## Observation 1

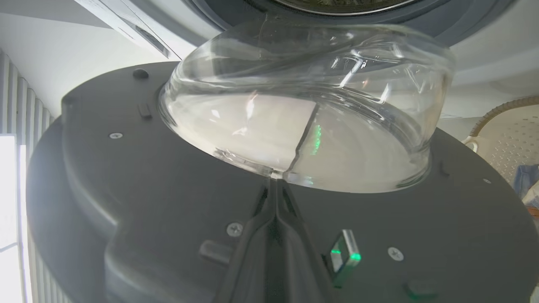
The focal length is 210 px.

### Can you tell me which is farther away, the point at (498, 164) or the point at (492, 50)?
The point at (498, 164).

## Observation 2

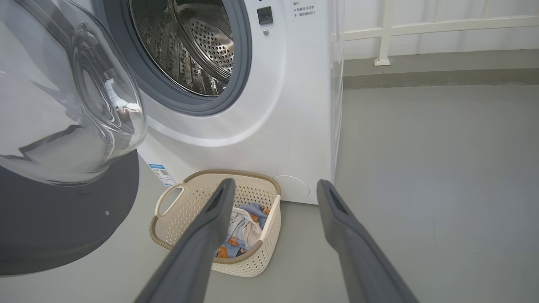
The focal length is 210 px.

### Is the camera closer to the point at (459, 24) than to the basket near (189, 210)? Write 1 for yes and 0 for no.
0

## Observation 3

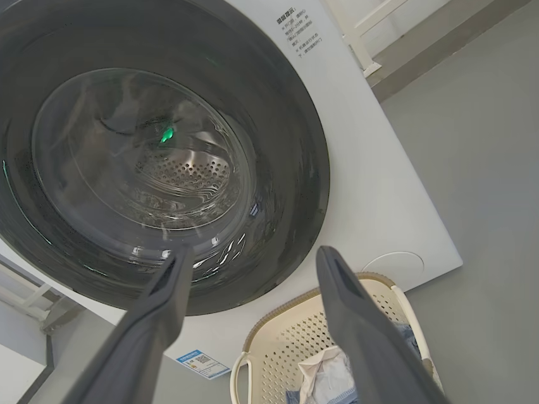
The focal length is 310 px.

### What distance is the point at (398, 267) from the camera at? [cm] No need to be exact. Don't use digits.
Fifty-one centimetres.

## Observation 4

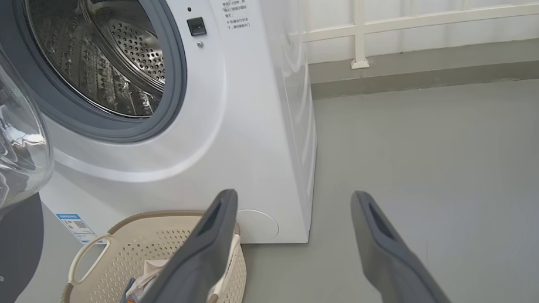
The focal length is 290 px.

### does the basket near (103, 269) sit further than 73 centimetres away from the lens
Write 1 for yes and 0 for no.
0

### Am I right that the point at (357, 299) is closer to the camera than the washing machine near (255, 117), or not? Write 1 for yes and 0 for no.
0

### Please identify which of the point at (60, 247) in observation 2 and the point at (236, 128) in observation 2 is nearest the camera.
The point at (60, 247) in observation 2.

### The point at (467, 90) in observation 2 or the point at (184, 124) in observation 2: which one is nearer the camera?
The point at (184, 124) in observation 2.

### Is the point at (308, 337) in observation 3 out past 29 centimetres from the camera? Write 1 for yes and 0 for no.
1

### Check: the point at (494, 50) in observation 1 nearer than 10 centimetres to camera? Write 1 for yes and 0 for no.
0

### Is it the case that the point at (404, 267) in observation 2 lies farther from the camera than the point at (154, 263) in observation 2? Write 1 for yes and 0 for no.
0

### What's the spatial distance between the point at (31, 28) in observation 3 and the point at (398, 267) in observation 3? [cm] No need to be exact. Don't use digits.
Fifty-six centimetres.

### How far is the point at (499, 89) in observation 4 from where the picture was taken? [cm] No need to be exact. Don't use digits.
Ninety-five centimetres.

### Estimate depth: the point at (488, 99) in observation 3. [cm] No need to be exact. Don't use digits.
Seventy-eight centimetres.

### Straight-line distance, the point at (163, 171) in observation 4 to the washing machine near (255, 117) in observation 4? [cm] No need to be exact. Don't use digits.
Twenty-two centimetres.

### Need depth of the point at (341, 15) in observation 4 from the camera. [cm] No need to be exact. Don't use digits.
One hundred nine centimetres.

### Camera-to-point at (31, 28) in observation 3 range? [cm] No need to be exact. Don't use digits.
Twenty-six centimetres.

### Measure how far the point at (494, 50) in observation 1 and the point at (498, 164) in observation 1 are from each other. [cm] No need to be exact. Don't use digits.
Twenty-five centimetres.

